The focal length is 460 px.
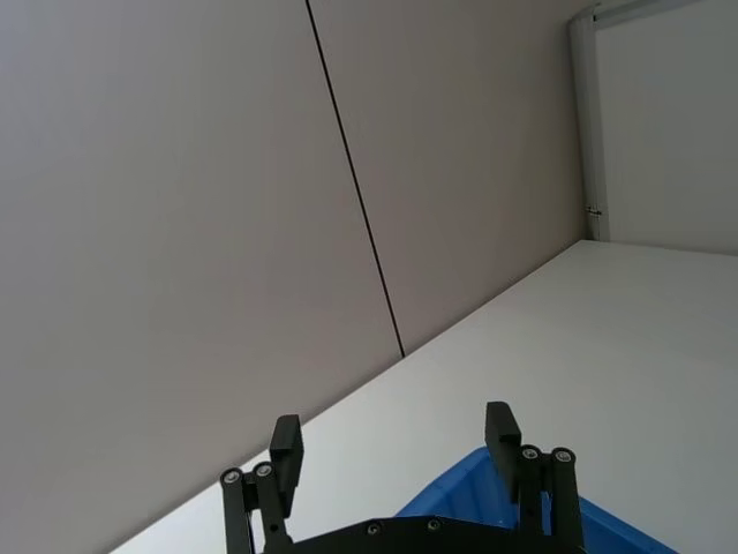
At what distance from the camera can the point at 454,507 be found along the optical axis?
0.312 m

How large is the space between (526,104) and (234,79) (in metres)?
0.440

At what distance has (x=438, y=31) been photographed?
56.2 centimetres

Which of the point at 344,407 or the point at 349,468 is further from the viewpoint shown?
the point at 344,407

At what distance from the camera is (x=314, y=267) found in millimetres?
512

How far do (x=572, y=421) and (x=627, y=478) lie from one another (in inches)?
2.88

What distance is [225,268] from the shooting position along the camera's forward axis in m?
0.453

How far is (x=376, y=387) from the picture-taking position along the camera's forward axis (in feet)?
1.817

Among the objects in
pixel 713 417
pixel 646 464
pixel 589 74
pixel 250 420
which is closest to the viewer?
pixel 646 464

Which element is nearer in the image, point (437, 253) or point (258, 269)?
point (258, 269)

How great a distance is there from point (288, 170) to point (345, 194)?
74 mm

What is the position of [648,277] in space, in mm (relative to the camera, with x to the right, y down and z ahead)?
(388, 10, 630)

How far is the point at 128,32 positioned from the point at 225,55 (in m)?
0.082

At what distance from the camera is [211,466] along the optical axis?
0.472m

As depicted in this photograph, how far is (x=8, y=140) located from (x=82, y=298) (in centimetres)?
13.3

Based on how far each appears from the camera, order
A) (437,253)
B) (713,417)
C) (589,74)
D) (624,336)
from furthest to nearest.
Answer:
(589,74)
(437,253)
(624,336)
(713,417)

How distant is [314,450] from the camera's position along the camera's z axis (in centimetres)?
47.6

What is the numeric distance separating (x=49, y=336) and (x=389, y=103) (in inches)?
16.41

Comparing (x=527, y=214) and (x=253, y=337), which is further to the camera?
(x=527, y=214)

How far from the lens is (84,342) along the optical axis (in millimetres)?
389

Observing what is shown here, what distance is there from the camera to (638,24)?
2.019 ft

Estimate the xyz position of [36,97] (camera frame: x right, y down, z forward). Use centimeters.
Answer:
(-25.8, -13.3, 34.8)

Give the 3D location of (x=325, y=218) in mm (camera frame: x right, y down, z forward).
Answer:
(-51, -58, 512)
